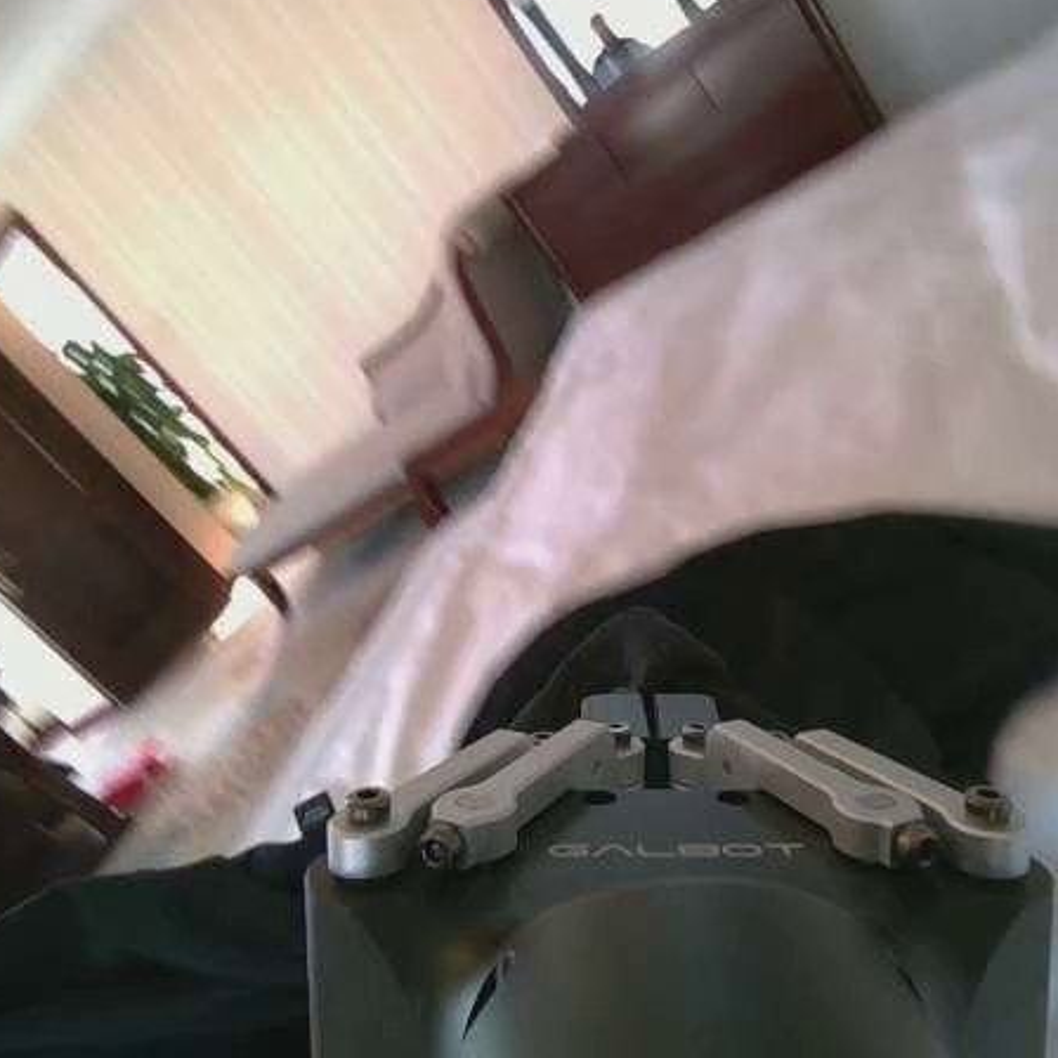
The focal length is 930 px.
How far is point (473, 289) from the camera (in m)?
3.063
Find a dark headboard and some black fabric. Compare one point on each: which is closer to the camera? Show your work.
Dark headboard: pixel (747, 100), depth ≈ 283.1 cm
Black fabric: pixel (896, 631), depth ≈ 47.8 cm
Comparison: 47.8 < 283.1
Closer: black fabric
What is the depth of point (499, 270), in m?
3.223
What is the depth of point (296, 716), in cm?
296.2
